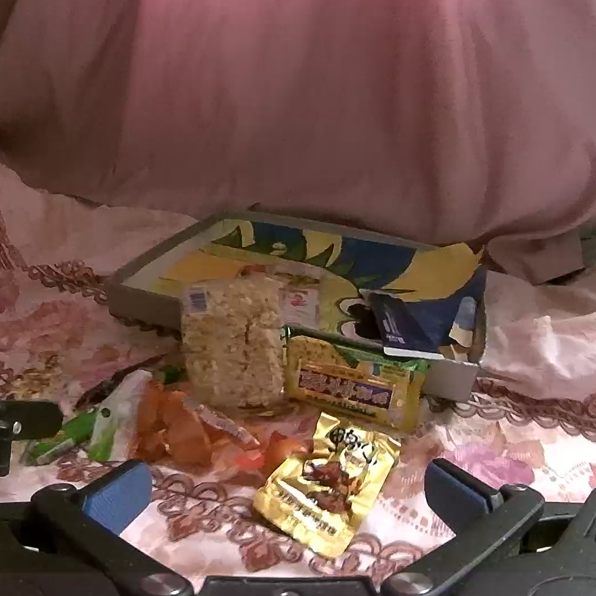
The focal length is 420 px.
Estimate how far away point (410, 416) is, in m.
0.302
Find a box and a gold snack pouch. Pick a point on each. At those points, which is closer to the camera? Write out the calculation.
Box: at (140, 293), depth ≈ 37.2 cm
Gold snack pouch: at (318, 497), depth ≈ 25.0 cm
Comparison: 25.0 < 37.2
Closer: gold snack pouch
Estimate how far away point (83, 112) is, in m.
0.729
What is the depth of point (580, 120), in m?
0.371
